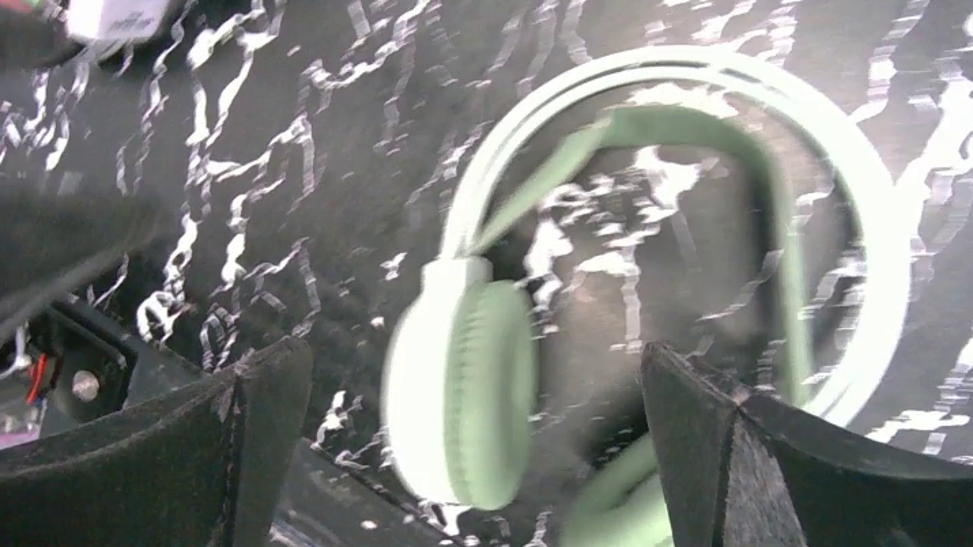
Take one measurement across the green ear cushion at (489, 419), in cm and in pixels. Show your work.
Real span ≈ 9.3 cm
Edges: (487, 509), (494, 282)
Span in pixels = √((494 - 487)² + (509 - 282)²) = 227 px
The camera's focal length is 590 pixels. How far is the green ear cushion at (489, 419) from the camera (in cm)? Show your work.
Depth = focal length × real span / span in pixels = 590 × 9.3 / 227 = 24.2 cm
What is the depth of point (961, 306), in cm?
25.8
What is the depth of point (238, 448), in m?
0.107
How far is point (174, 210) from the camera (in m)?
0.351
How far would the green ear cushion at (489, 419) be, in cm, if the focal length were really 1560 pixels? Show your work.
Depth = focal length × real span / span in pixels = 1560 × 9.3 / 227 = 63.9 cm
